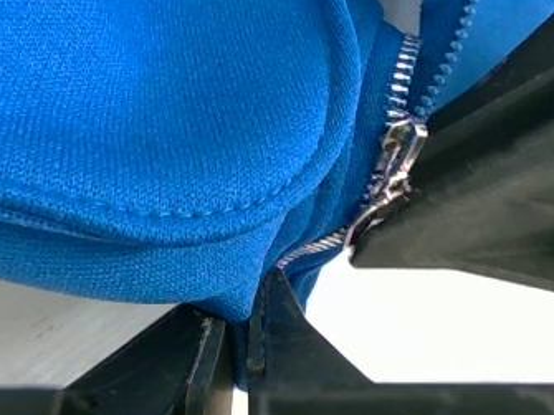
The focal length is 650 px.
Find the depth of the spot at (131, 90). (Unit: cm) About 9.2 centimetres.
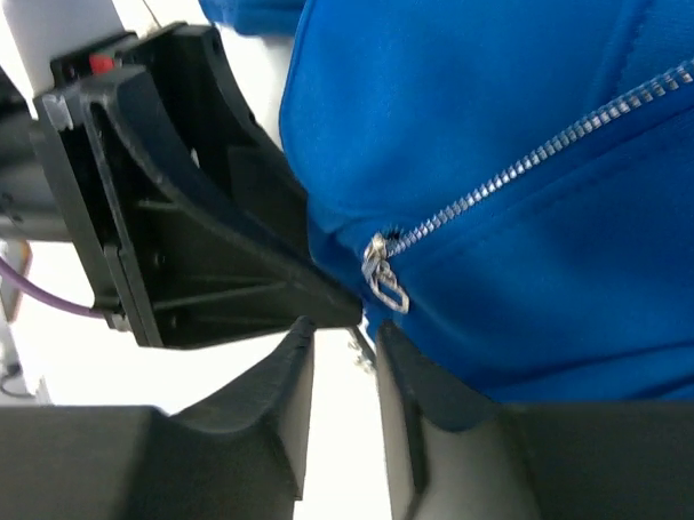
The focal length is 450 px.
Find the depth of the spot at (15, 178). (Unit: cm) About 15.6 centimetres.
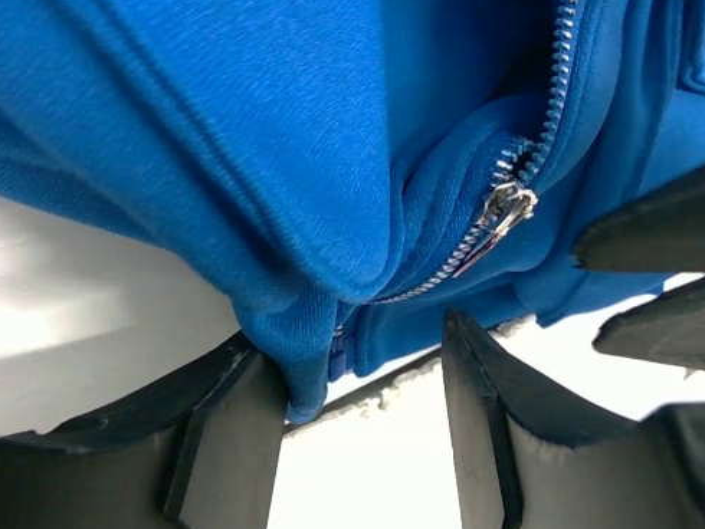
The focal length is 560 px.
Find the depth of the spot at (20, 312). (Unit: cm) About 11.5 centimetres.
